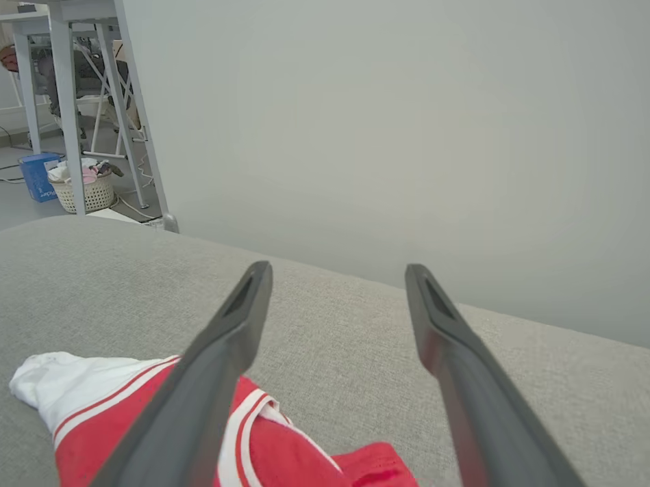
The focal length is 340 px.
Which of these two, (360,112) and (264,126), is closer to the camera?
(360,112)

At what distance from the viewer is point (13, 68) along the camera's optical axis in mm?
2004

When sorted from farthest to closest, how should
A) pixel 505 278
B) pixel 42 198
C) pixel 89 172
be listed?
pixel 42 198
pixel 89 172
pixel 505 278

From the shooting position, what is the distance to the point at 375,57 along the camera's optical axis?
0.47 m

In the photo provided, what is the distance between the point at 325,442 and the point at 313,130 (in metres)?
0.47

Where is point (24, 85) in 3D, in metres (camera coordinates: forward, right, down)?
(1.466, -1.359, -0.718)

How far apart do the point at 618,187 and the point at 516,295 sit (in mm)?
206

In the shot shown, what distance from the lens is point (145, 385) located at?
0.23 meters

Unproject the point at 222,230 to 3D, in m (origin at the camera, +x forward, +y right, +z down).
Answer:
(0.781, -0.237, -0.030)

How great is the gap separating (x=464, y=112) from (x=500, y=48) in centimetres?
8.2

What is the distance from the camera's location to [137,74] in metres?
0.69

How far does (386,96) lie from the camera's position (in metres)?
0.48

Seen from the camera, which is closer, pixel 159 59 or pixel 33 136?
pixel 159 59

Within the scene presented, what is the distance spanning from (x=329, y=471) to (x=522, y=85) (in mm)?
458

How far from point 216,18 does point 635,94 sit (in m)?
0.60

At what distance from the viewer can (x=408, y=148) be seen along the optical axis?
0.50m

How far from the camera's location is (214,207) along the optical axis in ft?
2.49

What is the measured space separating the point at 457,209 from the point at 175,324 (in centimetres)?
41.5

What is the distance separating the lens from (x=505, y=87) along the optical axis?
0.41m

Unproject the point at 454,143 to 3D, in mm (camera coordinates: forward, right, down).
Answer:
(471, 183, -140)

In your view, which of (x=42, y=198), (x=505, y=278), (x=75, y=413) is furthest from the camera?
(x=42, y=198)

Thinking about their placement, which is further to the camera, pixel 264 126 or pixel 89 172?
pixel 89 172

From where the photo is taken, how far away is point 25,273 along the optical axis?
39.4 centimetres
